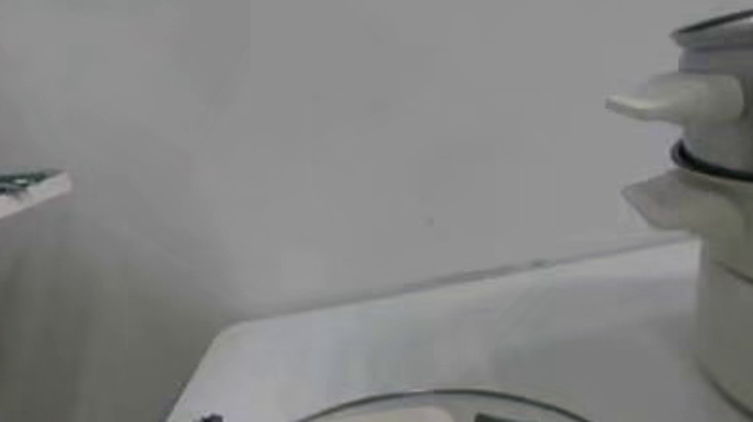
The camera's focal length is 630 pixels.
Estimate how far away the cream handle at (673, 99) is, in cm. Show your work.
Real size ≈ 7.0 cm
Edges: (608, 99), (742, 99)
Size in pixels = 742 − 608 = 134 px
Depth = focal length × real size / size in pixels = 630 × 7.0 / 134 = 32.9 cm
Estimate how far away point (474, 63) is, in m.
0.623
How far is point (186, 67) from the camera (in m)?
0.654
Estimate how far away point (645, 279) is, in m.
0.583
